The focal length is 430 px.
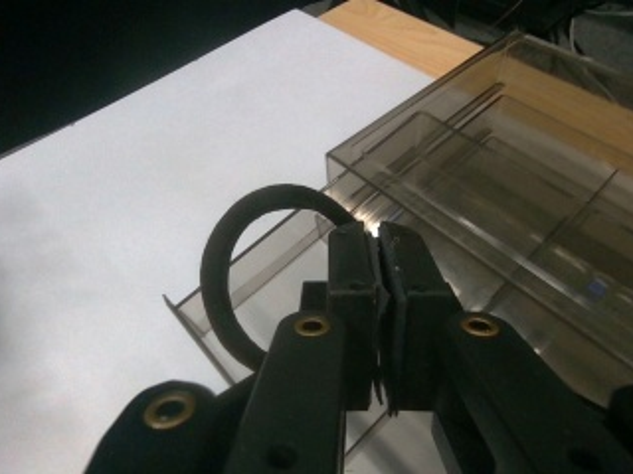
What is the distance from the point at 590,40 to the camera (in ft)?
4.788

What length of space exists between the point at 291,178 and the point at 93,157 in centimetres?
16.3

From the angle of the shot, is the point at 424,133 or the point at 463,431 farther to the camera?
the point at 424,133

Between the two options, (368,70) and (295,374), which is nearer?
(295,374)

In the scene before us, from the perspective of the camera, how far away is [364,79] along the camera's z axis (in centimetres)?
37.3

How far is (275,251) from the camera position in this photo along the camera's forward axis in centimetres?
17.0

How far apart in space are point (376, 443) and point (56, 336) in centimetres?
19.1

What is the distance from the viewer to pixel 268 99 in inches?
14.49

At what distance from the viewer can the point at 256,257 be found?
0.534 ft

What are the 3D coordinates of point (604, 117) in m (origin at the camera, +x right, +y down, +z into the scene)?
(0.143, -0.060, 0.208)

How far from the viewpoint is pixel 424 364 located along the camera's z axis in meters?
0.079

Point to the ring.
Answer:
[224,259]

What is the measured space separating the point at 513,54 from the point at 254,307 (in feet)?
0.649

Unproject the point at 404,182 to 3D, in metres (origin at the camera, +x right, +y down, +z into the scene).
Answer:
(0.033, -0.020, 0.161)

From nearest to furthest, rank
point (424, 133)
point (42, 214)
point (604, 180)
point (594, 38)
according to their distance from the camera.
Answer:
1. point (424, 133)
2. point (604, 180)
3. point (42, 214)
4. point (594, 38)

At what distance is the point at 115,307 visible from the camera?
26.1 centimetres

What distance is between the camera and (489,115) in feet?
0.810

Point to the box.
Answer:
(550,198)

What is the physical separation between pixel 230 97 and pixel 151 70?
0.642ft
